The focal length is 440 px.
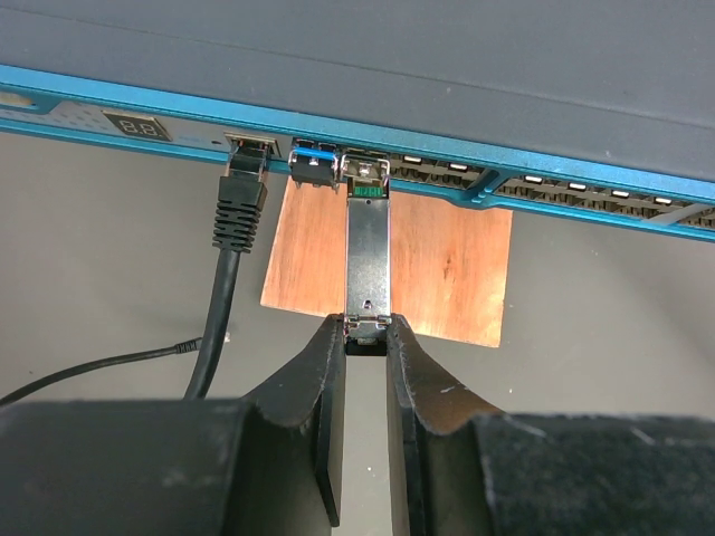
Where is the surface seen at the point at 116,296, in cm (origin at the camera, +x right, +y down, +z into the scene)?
(-21.7, 2.4, 38.2)

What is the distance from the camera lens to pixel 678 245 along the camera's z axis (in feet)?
1.512

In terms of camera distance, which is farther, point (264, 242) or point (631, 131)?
point (264, 242)

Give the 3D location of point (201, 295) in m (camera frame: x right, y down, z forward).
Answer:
(-0.145, 0.024, 0.391)

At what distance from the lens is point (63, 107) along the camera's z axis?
0.125 metres

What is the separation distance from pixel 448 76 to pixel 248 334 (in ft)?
1.041

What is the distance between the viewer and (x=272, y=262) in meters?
0.397

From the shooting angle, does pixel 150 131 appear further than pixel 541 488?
Yes

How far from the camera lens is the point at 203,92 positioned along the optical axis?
11.3 centimetres

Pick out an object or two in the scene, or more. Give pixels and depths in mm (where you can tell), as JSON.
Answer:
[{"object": "switch port", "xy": [248, 139], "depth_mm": 133}, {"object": "small blue-tabbed insert", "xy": [314, 166], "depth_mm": 124}, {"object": "slim grey metal module", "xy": [369, 262], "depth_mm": 132}, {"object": "black cable", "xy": [218, 303]}, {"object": "wooden board", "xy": [447, 269], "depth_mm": 414}]

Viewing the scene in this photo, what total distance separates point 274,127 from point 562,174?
0.260ft

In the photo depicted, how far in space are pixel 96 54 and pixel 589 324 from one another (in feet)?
1.470

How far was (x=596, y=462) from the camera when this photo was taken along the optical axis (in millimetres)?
31

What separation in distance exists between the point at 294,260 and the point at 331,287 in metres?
0.042

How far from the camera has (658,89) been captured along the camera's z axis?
12.4 centimetres

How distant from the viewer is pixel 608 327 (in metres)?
0.433

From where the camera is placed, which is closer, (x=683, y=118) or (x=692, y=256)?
(x=683, y=118)

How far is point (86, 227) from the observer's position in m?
0.390
